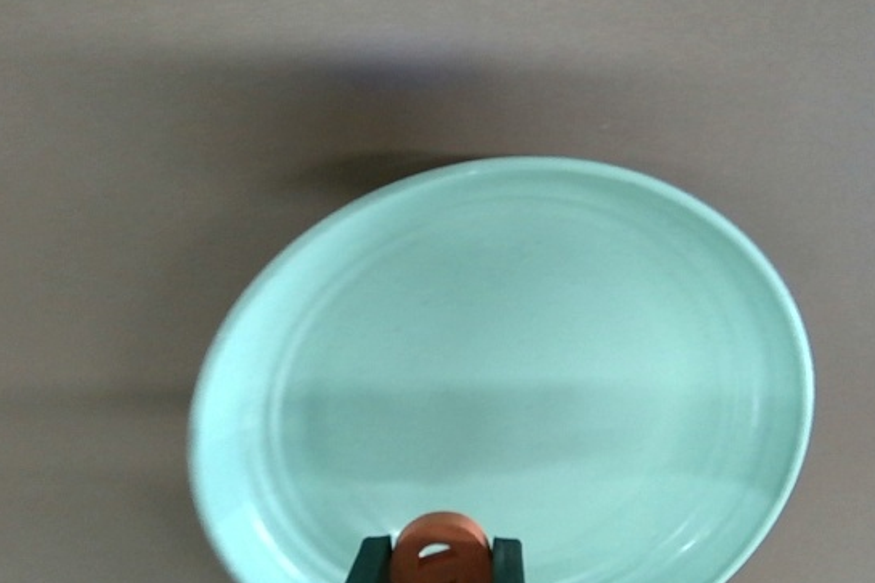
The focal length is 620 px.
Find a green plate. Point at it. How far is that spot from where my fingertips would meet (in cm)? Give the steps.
Where the fingertips would meet: at (444, 575), depth ≈ 16.4 cm
Green plate: at (543, 347), depth ≈ 20.4 cm
Forward = object depth - fingertip depth = 20.4 - 16.4 = 4.0 cm
Right of the fingertips ≈ 3.0 cm
Down from the fingertips ≈ -6.0 cm
Total distance = √(forward² + right² + down²) = √(4.0² + 3.0² + (-6.0)²) = 7.8 cm
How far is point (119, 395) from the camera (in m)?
0.200
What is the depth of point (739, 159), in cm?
19.0
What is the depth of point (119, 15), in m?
0.156
